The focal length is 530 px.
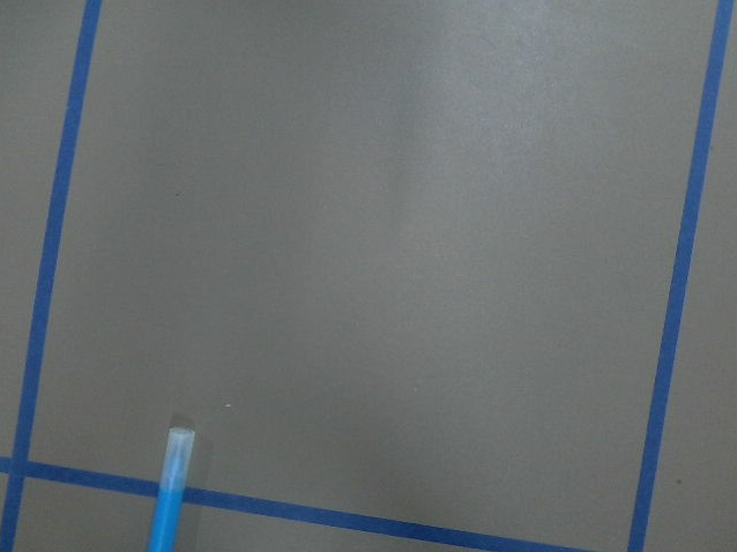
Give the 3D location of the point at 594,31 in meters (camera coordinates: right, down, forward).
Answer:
(0.144, -0.156, 0.340)

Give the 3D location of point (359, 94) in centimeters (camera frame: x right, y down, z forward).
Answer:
(-0.6, -11.6, 33.9)

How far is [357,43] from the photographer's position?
34.0 centimetres

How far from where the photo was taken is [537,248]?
0.339m

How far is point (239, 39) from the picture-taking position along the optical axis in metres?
0.340

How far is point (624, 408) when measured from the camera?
13.28 inches

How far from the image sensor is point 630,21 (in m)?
0.340

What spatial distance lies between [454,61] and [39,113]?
26.7 cm

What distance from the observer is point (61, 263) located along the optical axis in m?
0.338

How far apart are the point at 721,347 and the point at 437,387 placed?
0.183 metres

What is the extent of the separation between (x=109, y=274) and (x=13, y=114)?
120 millimetres

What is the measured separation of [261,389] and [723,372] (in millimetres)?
293

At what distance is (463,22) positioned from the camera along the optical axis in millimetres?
340

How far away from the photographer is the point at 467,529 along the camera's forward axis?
0.336m

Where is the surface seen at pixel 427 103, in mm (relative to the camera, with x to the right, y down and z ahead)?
(38, -110, 339)

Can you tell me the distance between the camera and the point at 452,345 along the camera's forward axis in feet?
1.108

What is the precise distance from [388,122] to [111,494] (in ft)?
0.961

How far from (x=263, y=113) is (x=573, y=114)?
0.197 meters
